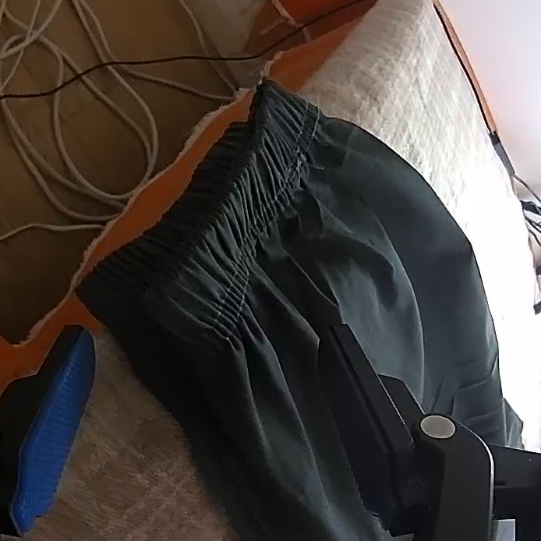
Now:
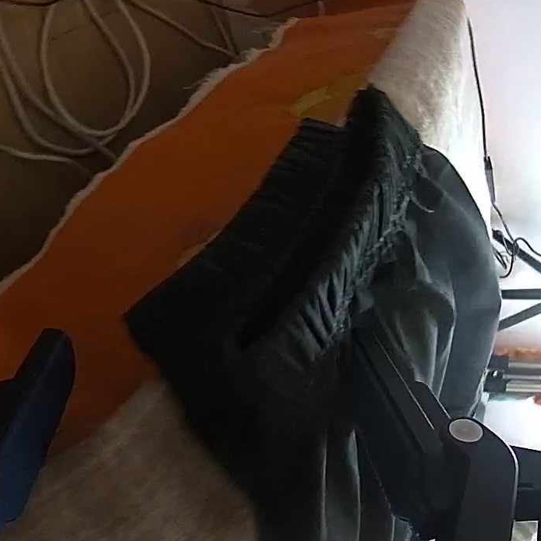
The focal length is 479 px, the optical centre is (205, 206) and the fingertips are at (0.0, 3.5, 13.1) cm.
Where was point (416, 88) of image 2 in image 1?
[354, 77]
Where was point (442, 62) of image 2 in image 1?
[391, 50]
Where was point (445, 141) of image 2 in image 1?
[398, 119]
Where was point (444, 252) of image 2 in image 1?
[372, 208]
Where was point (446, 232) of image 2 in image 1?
[366, 188]
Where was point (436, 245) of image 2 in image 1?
[363, 203]
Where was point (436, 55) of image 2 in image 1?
[383, 45]
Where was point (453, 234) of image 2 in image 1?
[373, 187]
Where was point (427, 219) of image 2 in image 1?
[338, 179]
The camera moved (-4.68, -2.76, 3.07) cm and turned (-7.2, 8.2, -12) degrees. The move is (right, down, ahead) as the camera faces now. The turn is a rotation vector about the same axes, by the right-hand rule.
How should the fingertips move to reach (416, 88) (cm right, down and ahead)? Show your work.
Match in image 1: (354, 77)
Lens distortion: too large to triangulate
Estimated depth ≈ 22.9 cm
Right of the camera ≈ 11.1 cm
Down from the camera ≈ -6.2 cm
Offset = (right, down, depth) − fingertips = (11.1, -6.2, 22.9) − (0.0, 3.5, 13.1) = (11.1, -9.7, 9.8) cm
Between the fingers? no
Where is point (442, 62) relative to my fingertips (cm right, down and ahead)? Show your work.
Match in image 1: (391, 50)
Lens distortion: too large to triangulate
Estimated depth ≈ 27.4 cm
Right of the camera ≈ 15.4 cm
Down from the camera ≈ -9.3 cm
Offset = (right, down, depth) − fingertips = (15.4, -9.3, 27.4) − (0.0, 3.5, 13.1) = (15.4, -12.8, 14.3) cm
Between the fingers? no
